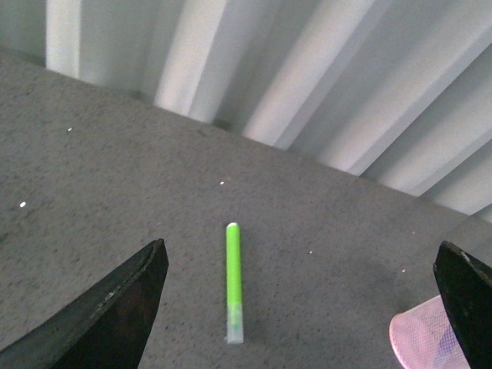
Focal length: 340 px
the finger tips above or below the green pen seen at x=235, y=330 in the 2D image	above
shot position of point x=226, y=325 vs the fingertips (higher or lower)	lower
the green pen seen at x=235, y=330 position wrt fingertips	2 inches left / 8 inches down / 5 inches forward
